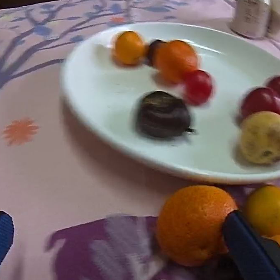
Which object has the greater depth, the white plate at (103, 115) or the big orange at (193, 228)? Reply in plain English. Of the two, the white plate at (103, 115) and the big orange at (193, 228), the farther is the white plate.
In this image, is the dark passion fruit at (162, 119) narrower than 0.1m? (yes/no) Yes.
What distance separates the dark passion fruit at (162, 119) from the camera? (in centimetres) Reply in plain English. From the lens, the dark passion fruit at (162, 119) is about 18.4cm away.
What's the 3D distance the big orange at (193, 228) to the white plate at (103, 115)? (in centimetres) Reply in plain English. A string stretched from the big orange at (193, 228) to the white plate at (103, 115) would measure 12.6cm.
